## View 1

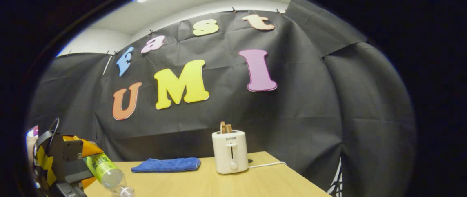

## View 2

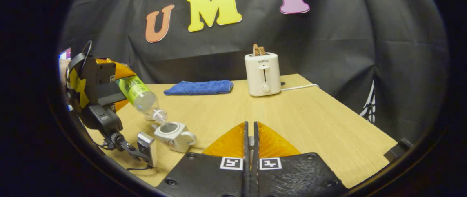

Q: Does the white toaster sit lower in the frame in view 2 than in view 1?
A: no
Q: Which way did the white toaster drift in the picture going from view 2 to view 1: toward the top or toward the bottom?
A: toward the bottom
